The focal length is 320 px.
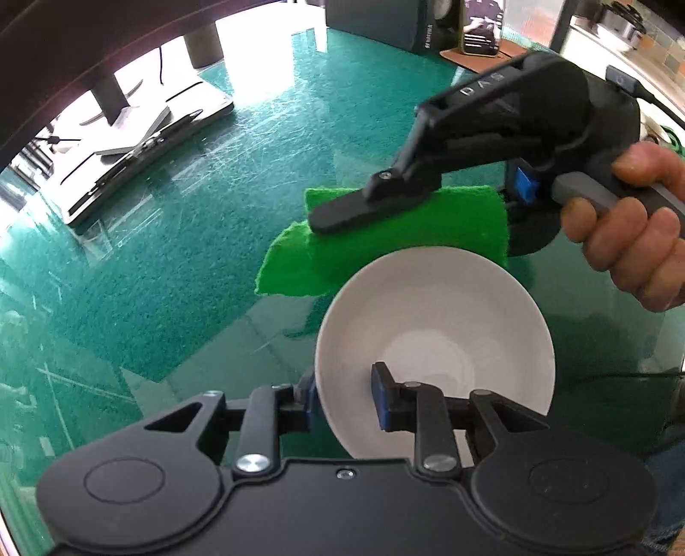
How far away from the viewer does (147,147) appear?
25.4 cm

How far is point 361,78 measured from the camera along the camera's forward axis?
0.32 meters

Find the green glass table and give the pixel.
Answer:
(171, 265)

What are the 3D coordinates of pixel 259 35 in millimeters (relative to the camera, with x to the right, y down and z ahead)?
(-160, -471, 417)

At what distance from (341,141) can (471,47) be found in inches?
12.50

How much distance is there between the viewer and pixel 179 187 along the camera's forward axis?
24.7 cm

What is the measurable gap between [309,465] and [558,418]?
184 mm

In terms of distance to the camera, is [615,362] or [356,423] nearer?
[356,423]

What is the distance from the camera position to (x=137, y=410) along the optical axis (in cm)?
16.8

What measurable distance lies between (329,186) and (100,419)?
250 millimetres

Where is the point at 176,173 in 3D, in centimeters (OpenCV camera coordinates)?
(-16.2, -11.5, 25.4)

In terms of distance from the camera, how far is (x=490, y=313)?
0.14 m

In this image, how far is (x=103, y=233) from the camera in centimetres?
22.9

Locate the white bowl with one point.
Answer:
[435,355]

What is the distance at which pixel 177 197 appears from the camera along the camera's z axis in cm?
24.2

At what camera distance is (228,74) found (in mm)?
340

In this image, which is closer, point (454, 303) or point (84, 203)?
point (454, 303)

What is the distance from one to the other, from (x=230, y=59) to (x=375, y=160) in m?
0.34

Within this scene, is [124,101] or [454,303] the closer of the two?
[454,303]
